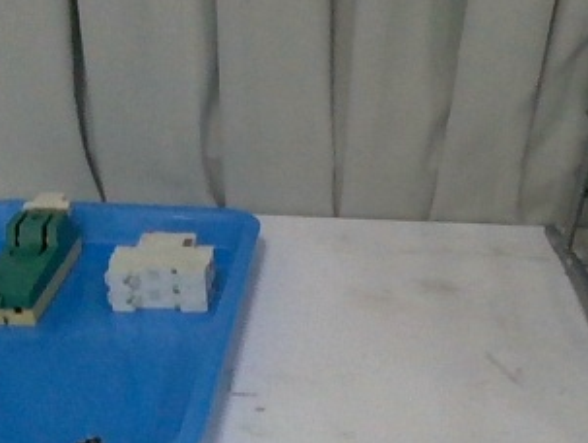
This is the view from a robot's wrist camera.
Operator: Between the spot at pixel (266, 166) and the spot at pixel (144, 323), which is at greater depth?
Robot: spot at pixel (266, 166)
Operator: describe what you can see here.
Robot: a tray at the left holds a green device with a pale base and a whitish blocky part that looks electrical. behind it hangs a pleated grey curtain.
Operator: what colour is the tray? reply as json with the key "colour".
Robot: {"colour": "blue"}
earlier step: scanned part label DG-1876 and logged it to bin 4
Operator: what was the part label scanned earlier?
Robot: DG-1876
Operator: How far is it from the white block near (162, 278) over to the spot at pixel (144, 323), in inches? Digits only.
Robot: 1.5
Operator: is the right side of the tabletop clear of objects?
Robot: yes, there's nothing sitting on that part of the table.
